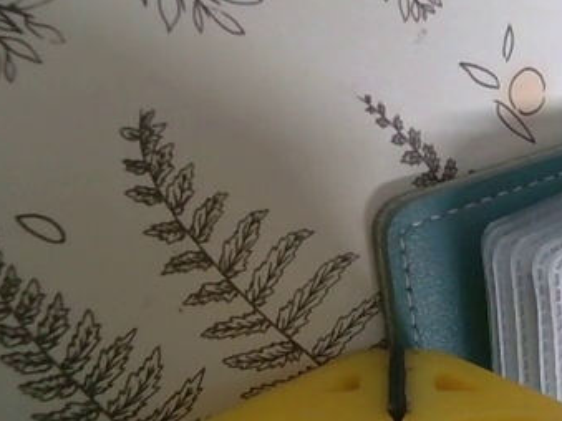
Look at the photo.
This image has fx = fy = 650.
How far away from the viewer does the surface at 368,199 sit? (in mm) A rough figure will do. Just the number.

88

How far does the camera sit from the surface at 181,156? (in mm) A rough figure will do. Just the number.

77

how far is it the surface at 317,232 to the surface at 181,156
(in mm) A rough figure will do. Just the number.

21

the camera and the surface at 317,232 less than 200 millimeters apart? Write 1 for yes and 0 for no.

1

Range to the surface at 503,390? (in mm) A rough figure will do. Just the number.

75

Where along the depth axis is the surface at 204,222, counting from the camera? (in mm) A rough figure will do. Just the number.

80

